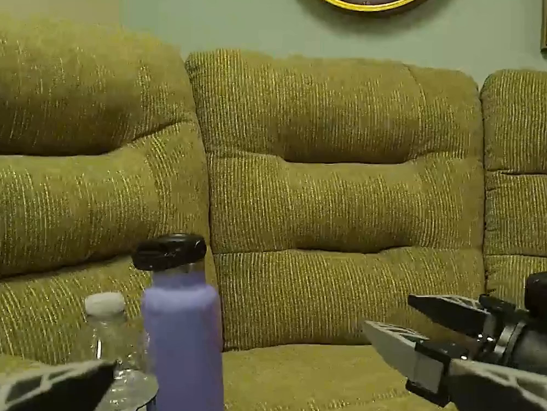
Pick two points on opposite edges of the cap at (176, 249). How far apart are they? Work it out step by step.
True span: about 6.7 cm
Endpoints: (132, 260), (206, 243)
Span in the image = sqrt((206 - 132)^2 + (260 - 243)^2) = 76 px
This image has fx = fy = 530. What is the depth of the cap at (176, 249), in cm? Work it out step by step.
Depth = focal length * true span / span in the image = 530 * 6.7 / 76 = 46.7 cm
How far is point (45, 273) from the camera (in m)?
0.852
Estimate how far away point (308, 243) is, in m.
1.170
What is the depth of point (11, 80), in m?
0.817
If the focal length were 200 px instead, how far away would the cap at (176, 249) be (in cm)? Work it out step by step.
Depth = focal length * true span / span in the image = 200 * 6.7 / 76 = 17.6 cm
